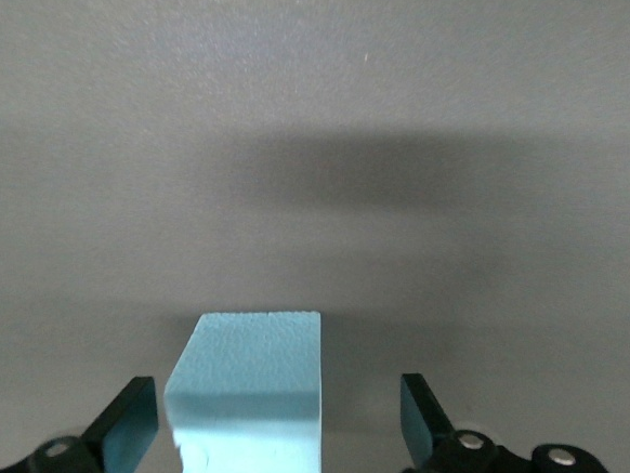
measured depth of the blue block located at x=246, y=396 (m): 0.144
relative depth point x=487, y=231 wrt point x=76, y=451 (m): 0.082
point x=184, y=35 depth (from camera) (m): 0.159
more remote of point x=128, y=290 and point x=168, y=385: point x=128, y=290
point x=189, y=196 depth estimate (m): 0.179
depth reading for point x=615, y=456 (m): 0.222
